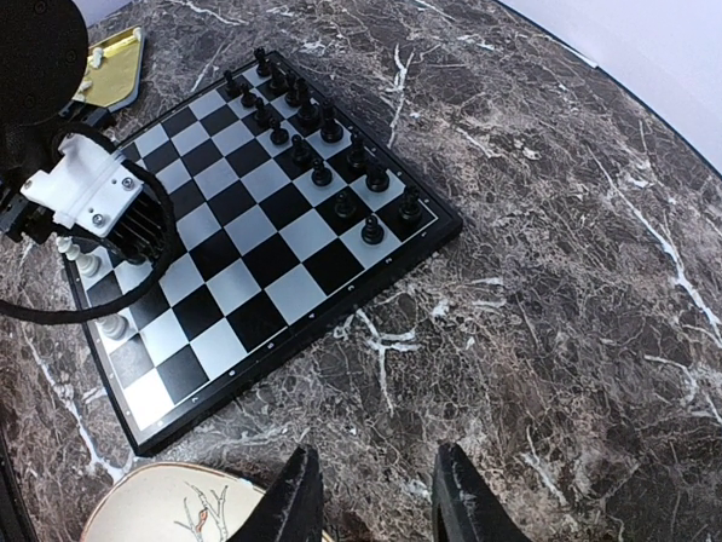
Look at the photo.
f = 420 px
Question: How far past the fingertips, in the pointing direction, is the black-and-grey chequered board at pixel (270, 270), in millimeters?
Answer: around 186 millimeters

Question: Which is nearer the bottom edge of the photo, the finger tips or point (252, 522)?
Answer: point (252, 522)

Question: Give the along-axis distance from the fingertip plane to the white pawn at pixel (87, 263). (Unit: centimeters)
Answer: around 18.4 centimeters

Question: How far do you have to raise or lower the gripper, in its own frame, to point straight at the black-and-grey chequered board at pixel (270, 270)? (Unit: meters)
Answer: 0.045 meters down

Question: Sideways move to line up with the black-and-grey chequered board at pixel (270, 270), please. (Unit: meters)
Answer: 0.074 meters left

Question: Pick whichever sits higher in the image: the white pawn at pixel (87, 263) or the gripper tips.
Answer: the white pawn at pixel (87, 263)

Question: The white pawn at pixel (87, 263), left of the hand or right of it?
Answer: left

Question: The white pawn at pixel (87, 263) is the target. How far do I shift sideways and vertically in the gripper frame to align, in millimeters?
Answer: 232 millimeters left, then 40 millimeters down

